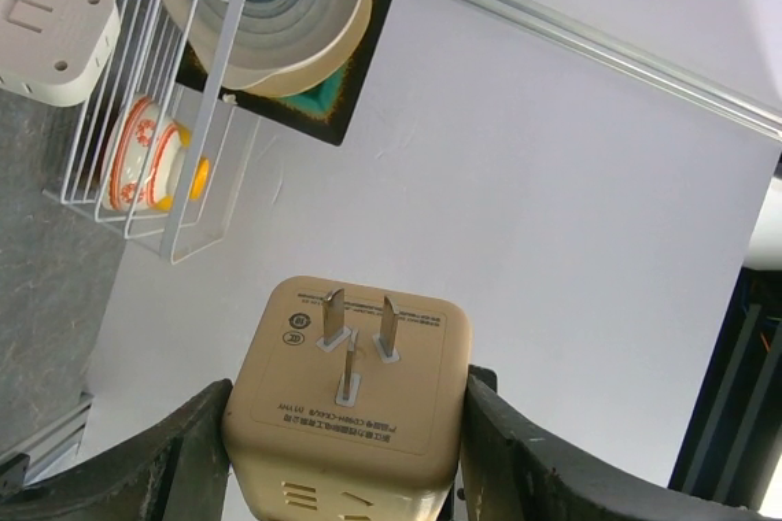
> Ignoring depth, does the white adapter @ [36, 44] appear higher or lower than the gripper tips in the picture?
higher
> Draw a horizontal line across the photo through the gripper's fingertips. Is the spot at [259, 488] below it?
yes
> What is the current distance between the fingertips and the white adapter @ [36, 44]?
22.4 cm
